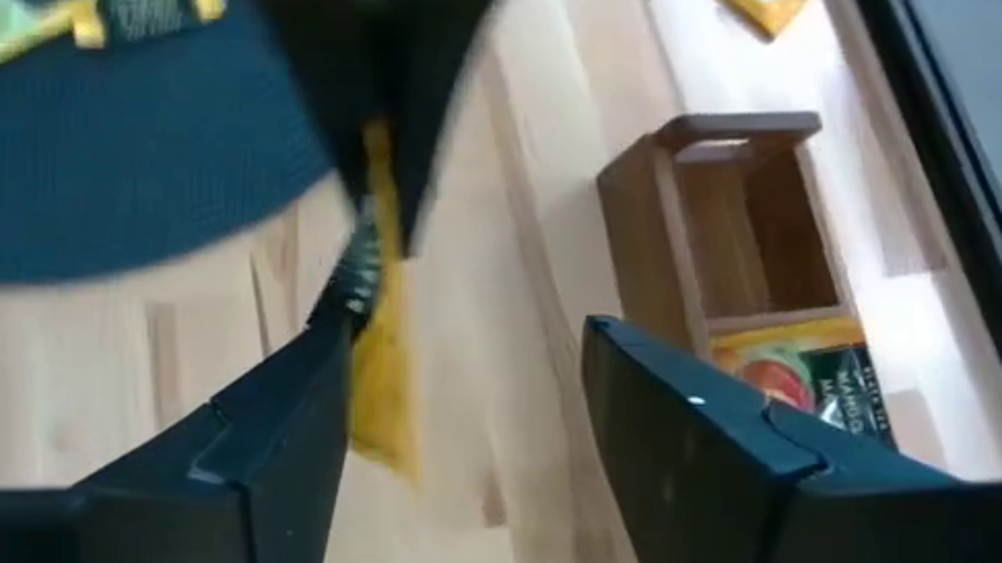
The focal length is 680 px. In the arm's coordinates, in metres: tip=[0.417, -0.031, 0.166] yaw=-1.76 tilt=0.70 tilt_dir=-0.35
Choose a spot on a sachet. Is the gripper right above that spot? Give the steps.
Sachet: at (376, 355)
Going straight down, the gripper lands at: (382, 422)
Gap right in the image ≈ -0.016 m
Gap up in the image ≈ 0.001 m
Image right, in the arm's axes = (cos(yaw), sin(yaw)) = (cos(-1.76), sin(-1.76)) = (-0.188, -0.982)
Image up, in the arm's axes = (-sin(yaw), cos(yaw)) = (0.982, -0.188)
Move = gap right × image right + gap up × image up = -0.016 × (-0.188, -0.982) + 0.001 × (0.982, -0.188) = (0.004, 0.016) m
Goal = tip + move = (0.417, -0.031) + (0.004, 0.016) = (0.421, -0.015) m
Length of the move = √(0.004² + 0.016²) = 0.016 m
Lined up (within 0.02 m)? 0.016 < 0.02, so yes
